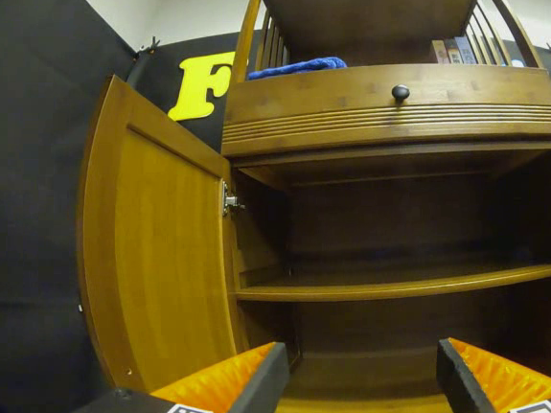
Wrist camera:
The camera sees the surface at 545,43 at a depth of 32.5 in.
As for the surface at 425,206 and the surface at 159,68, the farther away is the surface at 159,68.
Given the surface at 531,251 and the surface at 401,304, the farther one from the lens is the surface at 401,304.
